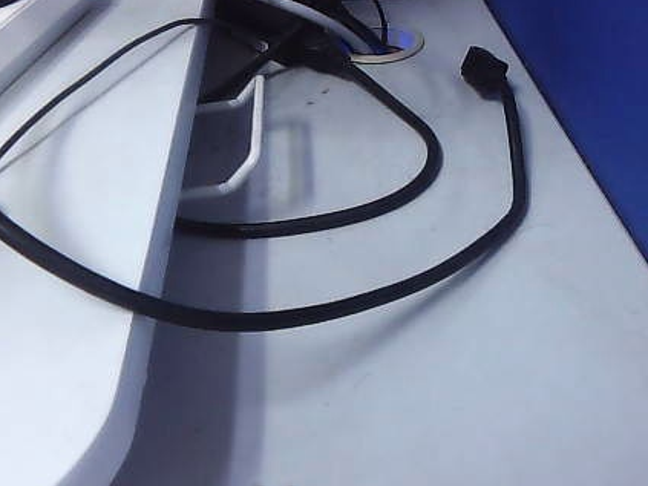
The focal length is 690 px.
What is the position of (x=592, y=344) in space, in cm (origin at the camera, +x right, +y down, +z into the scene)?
(10.4, 3.9, 26.9)

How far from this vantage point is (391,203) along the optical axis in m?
0.347

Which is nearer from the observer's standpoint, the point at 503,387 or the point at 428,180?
the point at 503,387

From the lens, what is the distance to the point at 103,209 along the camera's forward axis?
25.7 cm

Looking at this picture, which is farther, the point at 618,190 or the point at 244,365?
the point at 618,190

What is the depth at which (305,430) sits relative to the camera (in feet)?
0.815

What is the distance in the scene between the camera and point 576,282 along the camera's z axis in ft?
0.973

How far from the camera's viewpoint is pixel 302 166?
38.3 cm

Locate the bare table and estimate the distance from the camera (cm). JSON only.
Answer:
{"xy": [483, 443], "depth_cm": 23.9}

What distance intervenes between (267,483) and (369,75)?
0.966 feet

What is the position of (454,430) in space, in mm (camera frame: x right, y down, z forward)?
(45, 65, 244)

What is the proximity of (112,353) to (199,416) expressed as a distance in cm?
6.6

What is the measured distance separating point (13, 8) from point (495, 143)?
26.2 centimetres

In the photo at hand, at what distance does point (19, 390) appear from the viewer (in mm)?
194

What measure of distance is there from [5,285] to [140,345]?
0.054 m

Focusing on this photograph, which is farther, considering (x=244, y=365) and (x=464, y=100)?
(x=464, y=100)

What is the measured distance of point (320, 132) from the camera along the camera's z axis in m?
0.411

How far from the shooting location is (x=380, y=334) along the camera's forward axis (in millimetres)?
281
